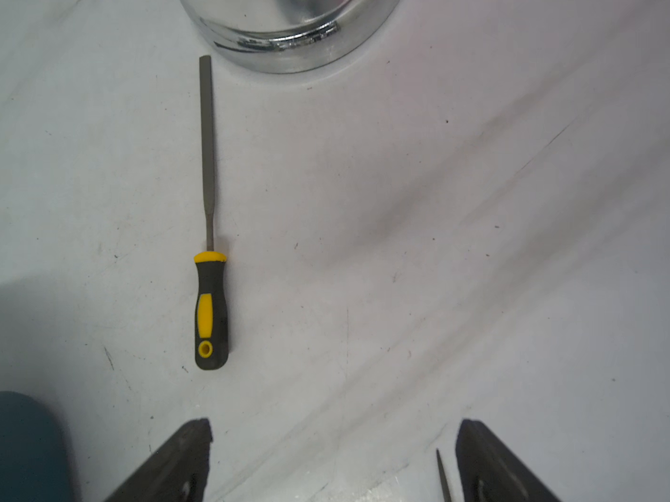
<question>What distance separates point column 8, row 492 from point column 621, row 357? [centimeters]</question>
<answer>~31.2 centimeters</answer>
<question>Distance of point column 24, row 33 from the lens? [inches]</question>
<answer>~8.9 inches</answer>
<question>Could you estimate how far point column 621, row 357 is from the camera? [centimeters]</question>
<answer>~15.4 centimeters</answer>
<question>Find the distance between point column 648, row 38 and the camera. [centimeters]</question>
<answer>~16.4 centimeters</answer>
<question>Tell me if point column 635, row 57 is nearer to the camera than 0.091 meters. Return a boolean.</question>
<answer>false</answer>
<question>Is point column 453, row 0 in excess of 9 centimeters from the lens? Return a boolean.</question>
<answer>true</answer>
